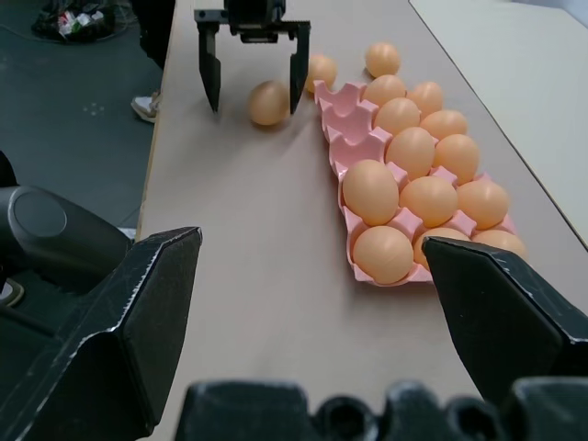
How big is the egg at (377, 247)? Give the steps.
Actual span ≈ 3.9 cm
Opposite edges: (361, 233), (407, 272)
Span in the image = √((407 − 361)² + (272 − 233)²) = 60 px
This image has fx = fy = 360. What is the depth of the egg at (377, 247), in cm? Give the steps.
Depth = focal length × actual span / span in the image = 360 × 3.9 / 60 = 23.4 cm
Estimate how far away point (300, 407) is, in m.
0.047
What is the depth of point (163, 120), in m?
0.337
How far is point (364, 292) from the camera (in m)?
0.256
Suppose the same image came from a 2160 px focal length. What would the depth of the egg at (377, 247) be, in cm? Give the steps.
Depth = focal length × actual span / span in the image = 2160 × 3.9 / 60 = 140.4 cm
